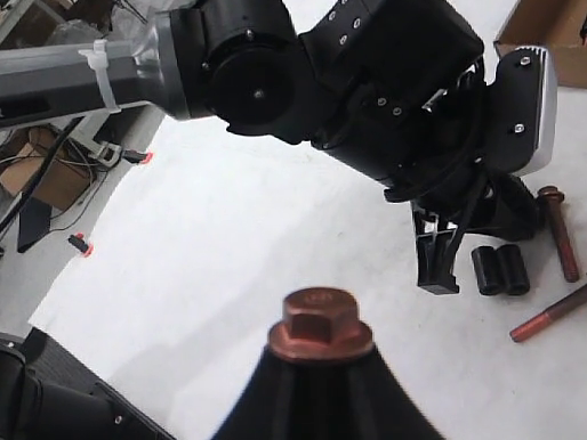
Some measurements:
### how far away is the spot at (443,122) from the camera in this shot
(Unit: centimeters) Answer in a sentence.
The spot at (443,122) is at a depth of 31.1 centimeters.

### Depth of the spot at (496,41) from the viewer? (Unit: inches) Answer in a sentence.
In camera coordinates, the spot at (496,41) has a depth of 18.6 inches.

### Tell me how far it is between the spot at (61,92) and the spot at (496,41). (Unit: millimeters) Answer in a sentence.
As the crow flies, the spot at (61,92) to the spot at (496,41) is 353 millimeters.

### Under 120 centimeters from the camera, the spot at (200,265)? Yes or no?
yes

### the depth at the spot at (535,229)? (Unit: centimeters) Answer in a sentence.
Looking through the camera, the spot at (535,229) is about 41.3 centimeters away.

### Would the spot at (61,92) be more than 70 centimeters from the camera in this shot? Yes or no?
no

